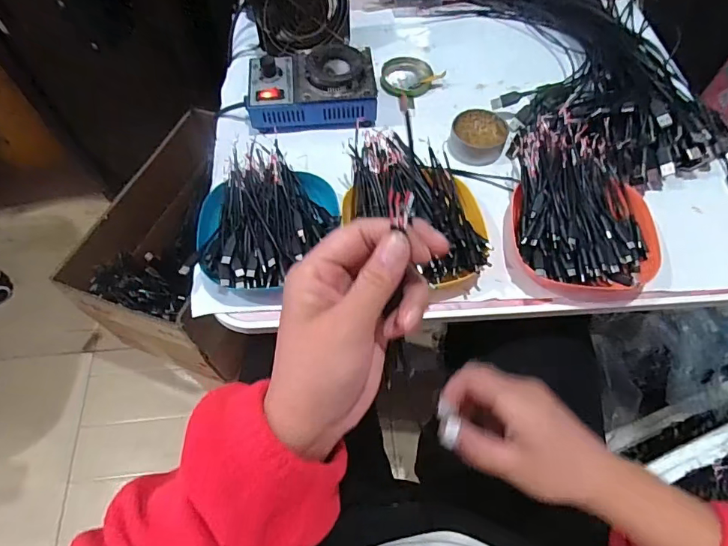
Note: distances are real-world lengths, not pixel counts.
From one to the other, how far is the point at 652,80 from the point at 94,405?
1.052 m

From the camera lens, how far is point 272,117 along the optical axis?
1.777 ft

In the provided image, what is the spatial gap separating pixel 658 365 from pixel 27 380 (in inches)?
44.19

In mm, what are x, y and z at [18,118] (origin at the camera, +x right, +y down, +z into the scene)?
(-765, -341, 1051)

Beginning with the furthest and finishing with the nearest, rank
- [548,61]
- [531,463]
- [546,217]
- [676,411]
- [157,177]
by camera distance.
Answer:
[157,177] → [676,411] → [548,61] → [546,217] → [531,463]

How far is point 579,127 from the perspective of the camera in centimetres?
49.9

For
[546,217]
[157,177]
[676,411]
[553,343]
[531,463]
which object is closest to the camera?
[531,463]

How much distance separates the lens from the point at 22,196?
3.873ft

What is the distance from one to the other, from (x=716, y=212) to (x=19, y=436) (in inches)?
47.05

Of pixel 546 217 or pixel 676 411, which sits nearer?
pixel 546 217

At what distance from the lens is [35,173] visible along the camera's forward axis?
1.172 metres

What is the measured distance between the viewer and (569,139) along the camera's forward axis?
1.616 feet

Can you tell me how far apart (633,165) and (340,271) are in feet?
1.339

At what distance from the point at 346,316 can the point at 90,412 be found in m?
0.890

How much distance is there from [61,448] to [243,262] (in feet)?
2.374

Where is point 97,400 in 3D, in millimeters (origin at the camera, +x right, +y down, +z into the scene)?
(-520, 250, 928)

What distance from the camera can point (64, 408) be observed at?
0.913 metres

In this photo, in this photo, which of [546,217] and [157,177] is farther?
[157,177]

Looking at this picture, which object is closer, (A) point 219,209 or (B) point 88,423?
(A) point 219,209

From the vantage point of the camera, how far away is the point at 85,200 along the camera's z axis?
1158 millimetres

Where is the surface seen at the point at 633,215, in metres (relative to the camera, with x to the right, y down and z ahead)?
(0.267, -0.057, 0.470)

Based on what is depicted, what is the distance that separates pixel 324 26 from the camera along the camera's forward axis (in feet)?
2.007

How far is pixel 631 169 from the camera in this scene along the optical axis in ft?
1.671
